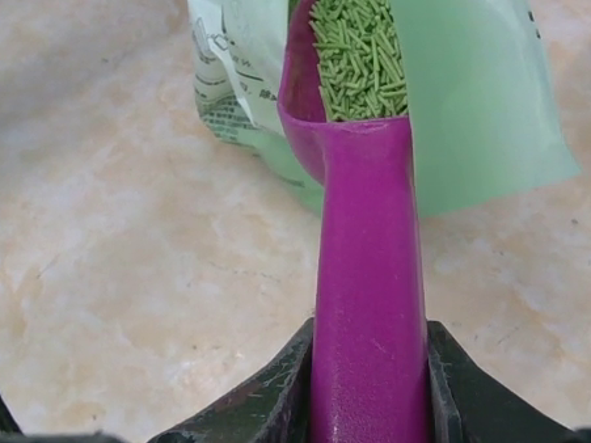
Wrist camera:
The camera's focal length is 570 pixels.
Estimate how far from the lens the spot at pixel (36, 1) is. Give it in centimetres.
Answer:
Approximately 56.8 cm.
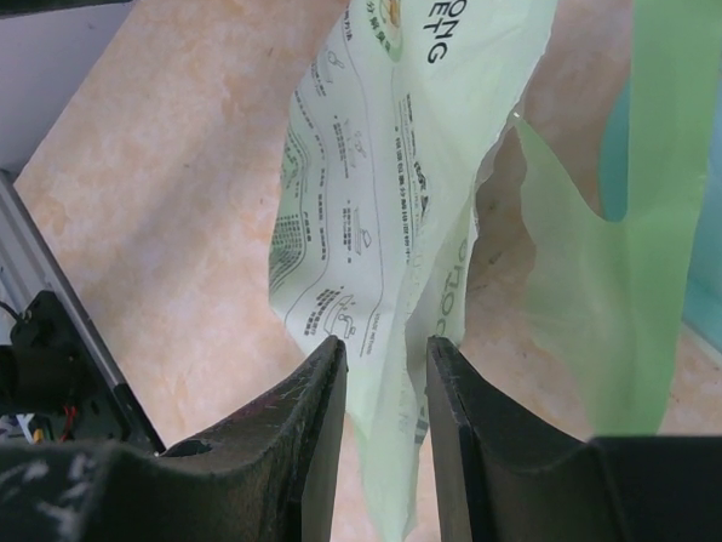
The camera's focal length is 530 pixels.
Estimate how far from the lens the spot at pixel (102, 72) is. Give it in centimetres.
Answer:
Approximately 60.3 cm.
